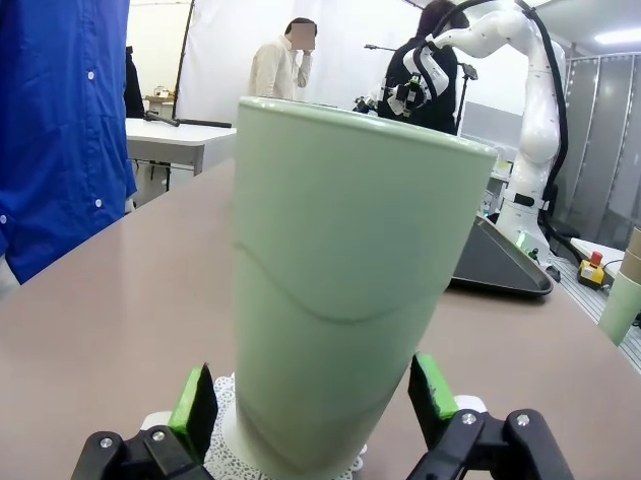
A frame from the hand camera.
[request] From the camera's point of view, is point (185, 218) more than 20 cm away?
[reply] yes
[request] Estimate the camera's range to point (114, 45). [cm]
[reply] Its depth is about 50.6 cm.
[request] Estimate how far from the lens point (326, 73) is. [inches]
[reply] Maybe 113.4 in.
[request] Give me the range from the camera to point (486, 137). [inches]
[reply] 89.7 in from the camera.
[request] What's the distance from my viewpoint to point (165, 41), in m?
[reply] It's 3.360 m away.
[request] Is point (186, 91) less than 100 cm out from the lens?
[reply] no
